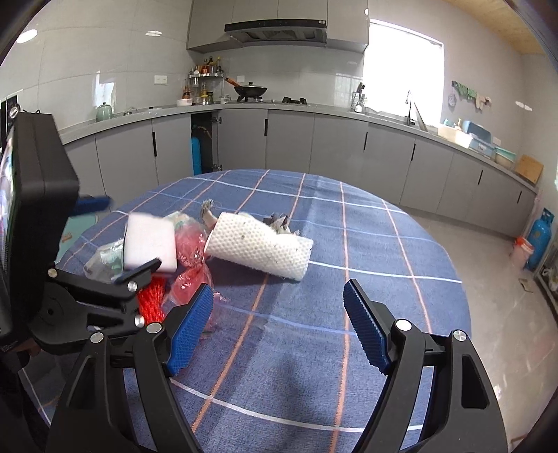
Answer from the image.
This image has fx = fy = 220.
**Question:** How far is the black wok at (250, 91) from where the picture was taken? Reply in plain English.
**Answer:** The camera is 167.4 cm from the black wok at (250, 91).

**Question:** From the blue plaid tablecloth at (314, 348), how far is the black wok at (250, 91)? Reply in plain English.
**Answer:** It comes to 205.2 cm.

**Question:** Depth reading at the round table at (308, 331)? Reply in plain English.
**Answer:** That's 17.5 cm.

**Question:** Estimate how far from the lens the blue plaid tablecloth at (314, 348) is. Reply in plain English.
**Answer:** 15.8 cm or so.

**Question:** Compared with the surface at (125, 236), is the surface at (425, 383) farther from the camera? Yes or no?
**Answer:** no

